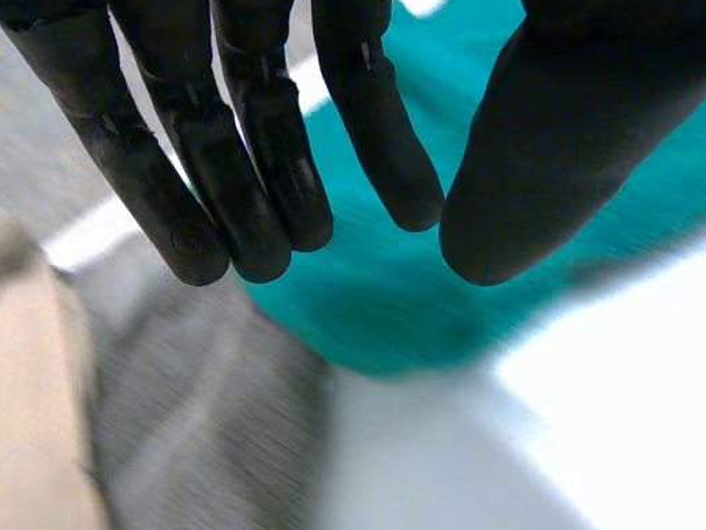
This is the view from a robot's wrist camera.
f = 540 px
the spot at [624, 264] z distance from camera: 19.2 centimetres
the spot at [473, 343] camera distance: 18.9 centimetres
deeper of the spot at [322, 432] and the spot at [14, 317]: The spot at [14, 317]
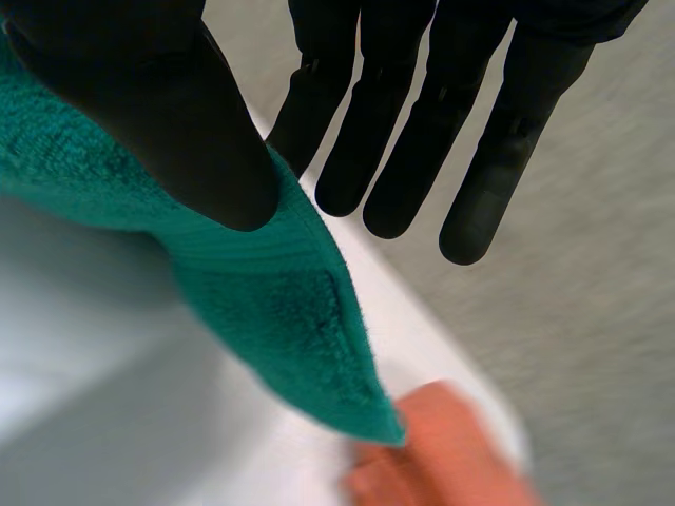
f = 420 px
the spot at [633, 487] z distance from camera: 61.7 centimetres
the spot at [666, 104] camera distance: 49.3 centimetres
deeper of the spot at [635, 190] and the spot at [315, 69]: The spot at [635, 190]
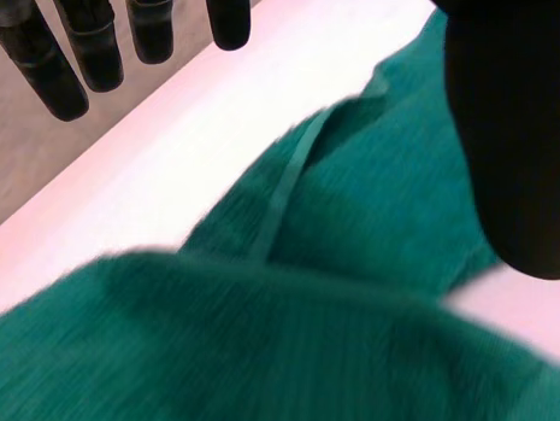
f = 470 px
the spot at [208, 135] z distance from camera: 48.1 centimetres
the spot at [207, 40] camera distance: 71.7 centimetres
